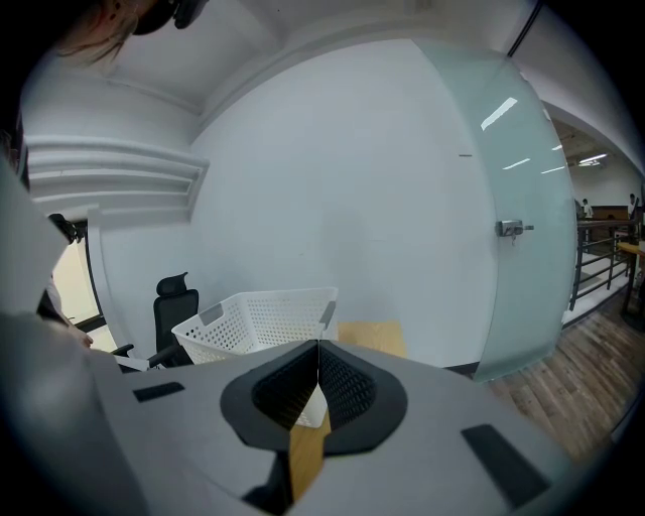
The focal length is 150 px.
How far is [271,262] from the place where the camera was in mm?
1052

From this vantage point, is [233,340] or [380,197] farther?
[380,197]

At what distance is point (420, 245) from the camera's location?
71.6cm

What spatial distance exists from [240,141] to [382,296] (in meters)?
1.542

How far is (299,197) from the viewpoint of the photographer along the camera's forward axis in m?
0.884

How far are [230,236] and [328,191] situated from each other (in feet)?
2.866

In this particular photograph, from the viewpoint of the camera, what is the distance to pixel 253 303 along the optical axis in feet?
1.567

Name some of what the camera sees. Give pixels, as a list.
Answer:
- frosted glass door (525,237)

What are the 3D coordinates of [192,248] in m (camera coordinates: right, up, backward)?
(-1.415, 0.177, -1.394)

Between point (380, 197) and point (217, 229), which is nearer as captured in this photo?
point (380, 197)

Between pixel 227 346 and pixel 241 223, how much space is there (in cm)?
95.0

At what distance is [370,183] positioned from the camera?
2.419ft

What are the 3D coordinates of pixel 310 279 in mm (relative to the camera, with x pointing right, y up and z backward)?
(-64, -99, -971)

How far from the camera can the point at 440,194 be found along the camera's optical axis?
624 mm

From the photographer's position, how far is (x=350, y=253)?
33.63 inches

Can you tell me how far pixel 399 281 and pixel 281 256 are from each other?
2.467 feet

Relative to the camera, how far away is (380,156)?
68.5 cm

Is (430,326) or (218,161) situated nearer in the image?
(430,326)
